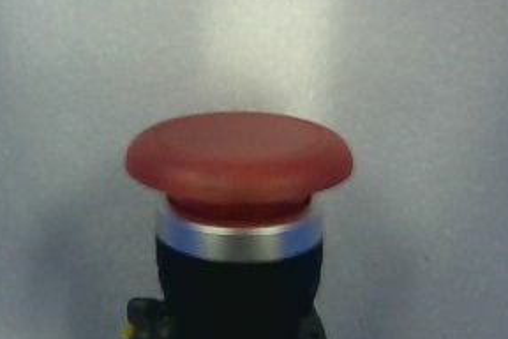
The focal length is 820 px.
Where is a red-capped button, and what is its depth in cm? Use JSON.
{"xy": [237, 170], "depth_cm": 13.3}
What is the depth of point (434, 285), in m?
0.166
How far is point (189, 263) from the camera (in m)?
0.137
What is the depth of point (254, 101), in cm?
16.2
